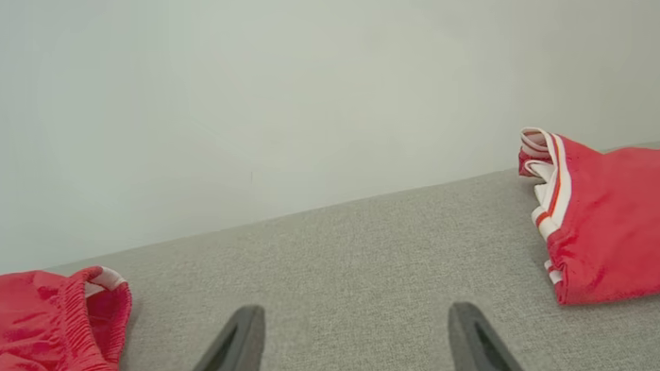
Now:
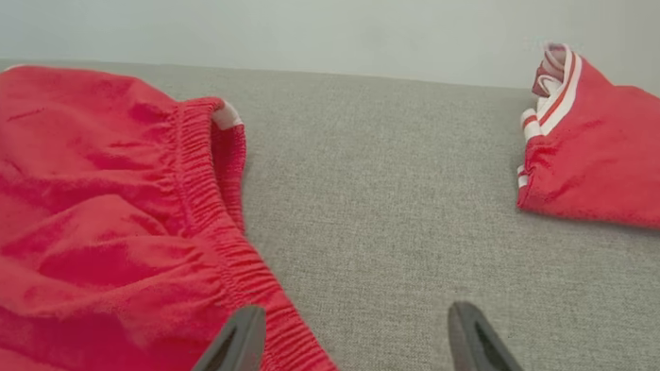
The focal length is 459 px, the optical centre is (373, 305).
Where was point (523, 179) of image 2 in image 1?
[555, 275]
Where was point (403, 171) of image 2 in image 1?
[434, 296]
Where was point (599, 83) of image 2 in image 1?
[587, 156]
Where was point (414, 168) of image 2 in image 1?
[442, 290]
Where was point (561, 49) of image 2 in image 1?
[537, 133]
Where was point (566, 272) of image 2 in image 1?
[637, 362]
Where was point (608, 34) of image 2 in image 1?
[563, 92]
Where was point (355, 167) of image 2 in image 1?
[386, 306]
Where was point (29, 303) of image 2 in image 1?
out of view
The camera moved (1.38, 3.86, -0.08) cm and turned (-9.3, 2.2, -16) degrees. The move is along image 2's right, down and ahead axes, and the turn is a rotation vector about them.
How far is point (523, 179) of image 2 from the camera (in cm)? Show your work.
In image 1: (555, 275)
Lens distortion: small
With the camera's turn undone = (555, 275) rotated by (9.3, -2.2, 16) degrees = (549, 250)
Disparity in y = 250 − 179 = 71 px
Pixels from centre = 250 − 305 = -55 px
Depth = (focal length × move down − pixels from centre × move ahead) / disparity = (459 × 3.86 − (-55) × (-0.08)) / 71 = (1771.74 − 4.4) / 71 = 1767.34 / 71 = 24.9 cm
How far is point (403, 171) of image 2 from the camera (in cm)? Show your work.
In image 1: (434, 296)
Lens distortion: small
With the camera's turn undone = (434, 296) rotated by (9.3, -2.2, 16) degrees = (428, 237)
Disparity in y = 237 − 171 = 66 px
Pixels from centre = 237 − 305 = -68 px
Depth = (focal length × move down − pixels from centre × move ahead) / disparity = (459 × 3.86 − (-68) × (-0.08)) / 66 = (1771.74 − 5.44) / 66 = 1766.3 / 66 = 26.8 cm
